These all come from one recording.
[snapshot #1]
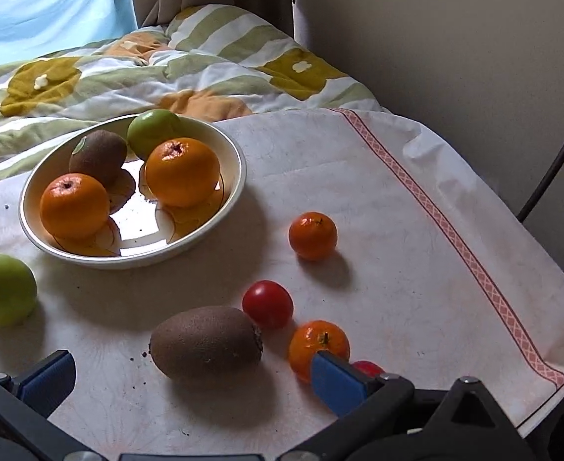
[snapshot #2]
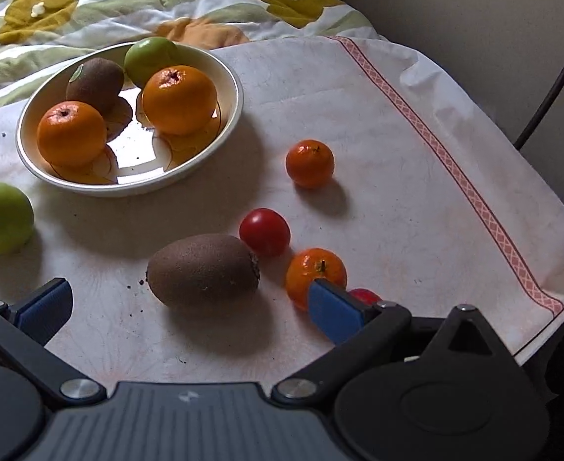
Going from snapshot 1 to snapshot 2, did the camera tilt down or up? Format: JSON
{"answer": "down"}
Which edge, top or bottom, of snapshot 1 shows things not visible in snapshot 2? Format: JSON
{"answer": "top"}
